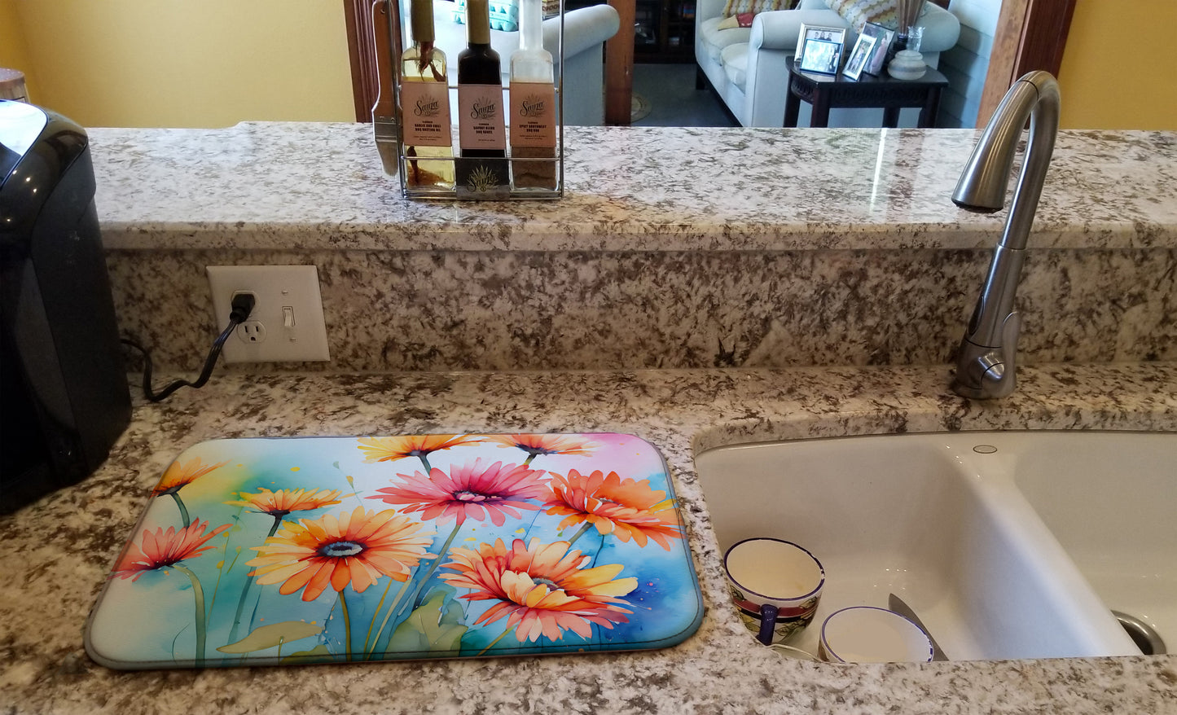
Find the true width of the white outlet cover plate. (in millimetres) 114 mm
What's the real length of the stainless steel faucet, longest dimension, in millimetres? 302 mm
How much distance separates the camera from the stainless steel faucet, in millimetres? 1166 mm
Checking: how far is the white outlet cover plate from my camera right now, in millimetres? 1235 mm
